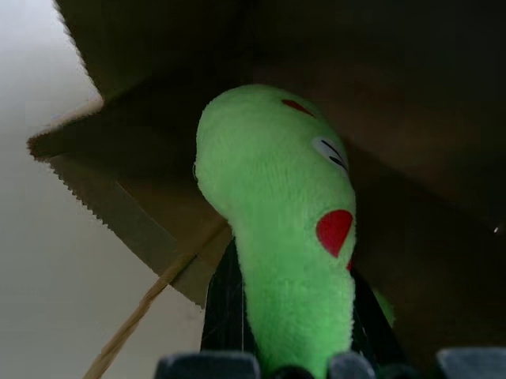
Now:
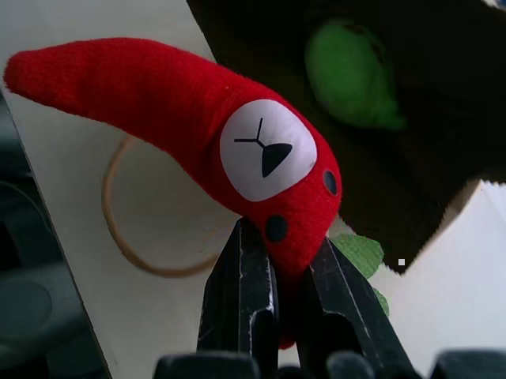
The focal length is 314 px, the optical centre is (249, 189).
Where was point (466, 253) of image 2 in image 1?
out of view
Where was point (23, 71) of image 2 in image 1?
moved
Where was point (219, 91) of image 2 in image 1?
moved
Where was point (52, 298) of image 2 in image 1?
out of view
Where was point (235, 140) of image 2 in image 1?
moved
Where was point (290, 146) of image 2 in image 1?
moved
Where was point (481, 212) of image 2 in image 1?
out of view
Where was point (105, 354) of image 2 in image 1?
out of view
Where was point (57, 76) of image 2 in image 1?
moved
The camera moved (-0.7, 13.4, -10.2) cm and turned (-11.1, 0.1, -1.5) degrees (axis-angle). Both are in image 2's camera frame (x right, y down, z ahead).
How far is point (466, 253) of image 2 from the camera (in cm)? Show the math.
Same point in image 1: out of view, so can't triangulate
Estimated depth ≈ 25.3 cm
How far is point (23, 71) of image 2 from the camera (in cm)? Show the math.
Same point in image 1: it moved, so can't triangulate
Estimated depth ≈ 8.5 cm
